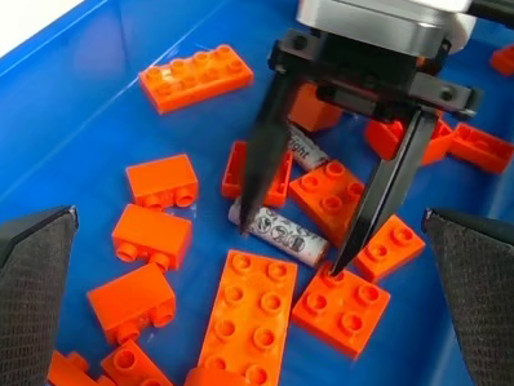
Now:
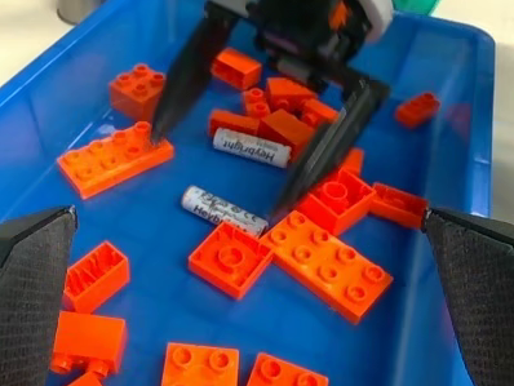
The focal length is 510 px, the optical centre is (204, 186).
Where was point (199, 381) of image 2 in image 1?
[256, 286]
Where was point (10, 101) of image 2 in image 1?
[100, 8]
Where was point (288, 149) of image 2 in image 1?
hidden
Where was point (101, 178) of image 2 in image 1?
[179, 95]
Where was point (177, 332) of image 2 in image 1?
[239, 242]
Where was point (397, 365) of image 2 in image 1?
hidden
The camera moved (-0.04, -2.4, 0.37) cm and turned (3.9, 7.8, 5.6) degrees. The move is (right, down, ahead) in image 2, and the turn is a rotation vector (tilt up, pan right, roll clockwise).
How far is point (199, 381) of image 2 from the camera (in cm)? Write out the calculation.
In image 1: (256, 286)
Lens distortion: small
Corrected for the turn = (256, 286) rotated by (-3.9, -7.8, -5.6) degrees = (198, 320)
Shift in y = 320 - 381 = -61 px
Pixels from centre = 320 - 186 = 134 px
Depth = (focal length · move down - pixels from centre · move ahead) / shift = (510 · (-2.4) - 134 · 0.37) / (-61) = (-1224 - 49.58) / (-61) = -1273.58 / (-61) = 20.9 cm
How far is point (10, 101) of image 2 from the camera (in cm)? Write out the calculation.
In image 1: (100, 8)
Lens distortion: small
Corrected for the turn = (100, 8) rotated by (-3.9, -7.8, -5.6) degrees = (12, 54)
Shift in y = 54 - 101 = -47 px
Pixels from centre = 54 - 186 = -132 px
Depth = (focal length · move down - pixels from centre · move ahead) / shift = (510 · (-2.4) - (-132) · 0.37) / (-47) = (-1224 - (-48.84)) / (-47) = -1175.16 / (-47) = 25.0 cm
